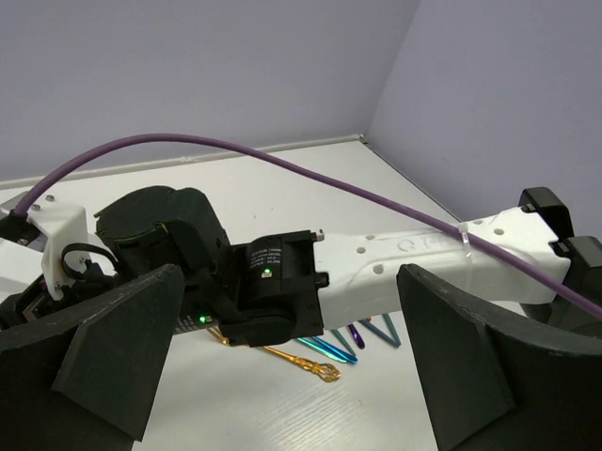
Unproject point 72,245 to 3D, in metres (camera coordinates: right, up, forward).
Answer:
(-0.170, -0.011, 0.268)

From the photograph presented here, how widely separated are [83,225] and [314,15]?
2.154 ft

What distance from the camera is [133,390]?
110 millimetres

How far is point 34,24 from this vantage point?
51.0 centimetres

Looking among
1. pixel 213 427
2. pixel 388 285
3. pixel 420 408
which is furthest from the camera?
pixel 420 408

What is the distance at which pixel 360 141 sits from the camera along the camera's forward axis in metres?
1.074

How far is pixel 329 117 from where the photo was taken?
96.4 cm

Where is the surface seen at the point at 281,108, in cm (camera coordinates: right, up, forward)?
(-5.1, 28.5, 85.6)

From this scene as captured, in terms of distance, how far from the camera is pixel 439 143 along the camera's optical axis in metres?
0.909

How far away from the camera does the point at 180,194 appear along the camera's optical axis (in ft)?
0.823

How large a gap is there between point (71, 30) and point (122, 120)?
16.3 centimetres

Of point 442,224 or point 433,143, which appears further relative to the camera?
point 433,143

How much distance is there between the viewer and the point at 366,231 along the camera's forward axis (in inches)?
29.06

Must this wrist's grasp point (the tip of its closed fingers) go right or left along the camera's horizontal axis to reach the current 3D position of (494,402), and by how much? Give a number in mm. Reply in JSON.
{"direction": "right", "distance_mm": 44}

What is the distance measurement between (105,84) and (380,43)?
0.620m

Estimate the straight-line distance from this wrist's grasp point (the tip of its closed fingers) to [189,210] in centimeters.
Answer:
11.6

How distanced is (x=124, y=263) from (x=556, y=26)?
814mm

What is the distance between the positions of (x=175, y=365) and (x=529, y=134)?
77.1 centimetres

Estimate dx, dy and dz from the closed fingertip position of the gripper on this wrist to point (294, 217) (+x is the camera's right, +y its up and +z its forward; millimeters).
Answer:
(-11, 42, 566)

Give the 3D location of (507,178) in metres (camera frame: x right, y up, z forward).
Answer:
(0.445, 0.115, 0.797)

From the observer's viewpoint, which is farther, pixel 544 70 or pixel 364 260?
pixel 544 70

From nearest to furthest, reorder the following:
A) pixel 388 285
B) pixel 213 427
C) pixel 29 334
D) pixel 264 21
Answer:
pixel 29 334 < pixel 388 285 < pixel 213 427 < pixel 264 21

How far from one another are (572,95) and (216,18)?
657 millimetres

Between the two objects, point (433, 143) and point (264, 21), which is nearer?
point (264, 21)

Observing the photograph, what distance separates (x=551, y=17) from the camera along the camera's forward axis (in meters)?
0.664

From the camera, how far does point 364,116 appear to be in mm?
1035

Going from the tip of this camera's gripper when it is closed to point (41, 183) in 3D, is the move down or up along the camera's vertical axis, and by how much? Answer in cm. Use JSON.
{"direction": "up", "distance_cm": 5.0}
